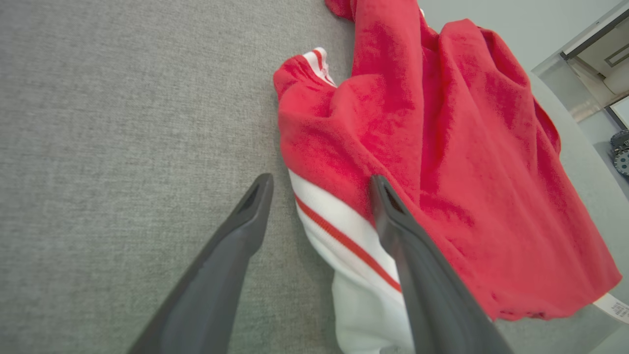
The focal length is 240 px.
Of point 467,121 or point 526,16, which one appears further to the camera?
point 526,16

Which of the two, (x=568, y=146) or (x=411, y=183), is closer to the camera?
(x=411, y=183)

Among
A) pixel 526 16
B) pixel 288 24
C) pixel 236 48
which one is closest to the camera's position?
pixel 236 48

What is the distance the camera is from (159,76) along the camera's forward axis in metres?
0.13

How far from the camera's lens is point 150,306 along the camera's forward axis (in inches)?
3.50

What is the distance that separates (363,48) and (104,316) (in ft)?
0.66

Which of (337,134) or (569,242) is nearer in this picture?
(337,134)

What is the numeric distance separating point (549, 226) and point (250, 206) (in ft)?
0.83

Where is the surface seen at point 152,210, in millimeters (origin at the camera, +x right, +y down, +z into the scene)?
(-70, 18, 101)

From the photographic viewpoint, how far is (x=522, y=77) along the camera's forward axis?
0.686 feet

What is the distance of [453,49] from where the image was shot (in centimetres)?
20.9

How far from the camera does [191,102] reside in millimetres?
128

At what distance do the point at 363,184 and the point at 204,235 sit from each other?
0.07 m

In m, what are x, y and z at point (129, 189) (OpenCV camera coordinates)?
(-0.080, 0.009, 0.101)

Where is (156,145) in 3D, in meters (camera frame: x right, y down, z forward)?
(-0.075, -0.011, 0.112)

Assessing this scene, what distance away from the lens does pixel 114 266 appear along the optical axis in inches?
3.51

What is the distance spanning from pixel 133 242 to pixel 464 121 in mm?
205

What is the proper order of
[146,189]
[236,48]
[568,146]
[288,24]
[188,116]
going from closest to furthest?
[146,189] → [188,116] → [236,48] → [288,24] → [568,146]

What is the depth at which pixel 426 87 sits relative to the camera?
0.20m

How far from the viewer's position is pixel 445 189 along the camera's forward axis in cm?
15.1

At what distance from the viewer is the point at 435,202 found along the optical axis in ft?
0.49

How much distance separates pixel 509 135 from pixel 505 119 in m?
0.02

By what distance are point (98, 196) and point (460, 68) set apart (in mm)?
260
